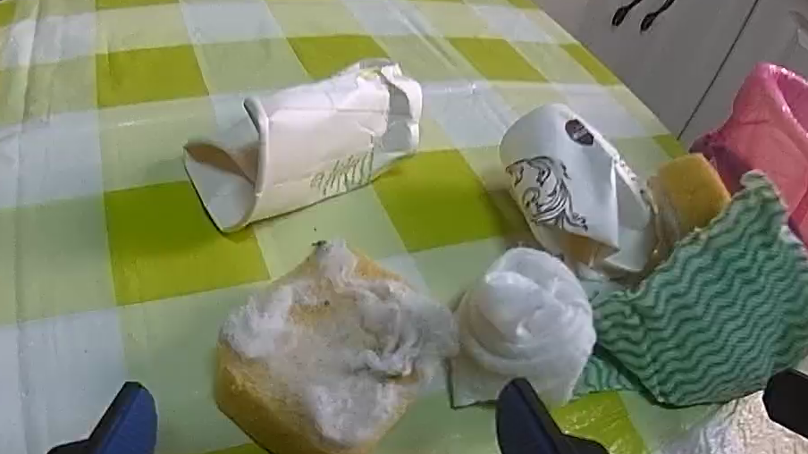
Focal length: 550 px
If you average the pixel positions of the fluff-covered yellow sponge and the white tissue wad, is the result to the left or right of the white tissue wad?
left

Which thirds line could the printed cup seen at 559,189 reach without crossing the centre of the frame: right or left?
right

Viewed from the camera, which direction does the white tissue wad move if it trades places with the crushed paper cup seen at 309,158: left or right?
left

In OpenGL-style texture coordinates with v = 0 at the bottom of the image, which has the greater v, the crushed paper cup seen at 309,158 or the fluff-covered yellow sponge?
the crushed paper cup

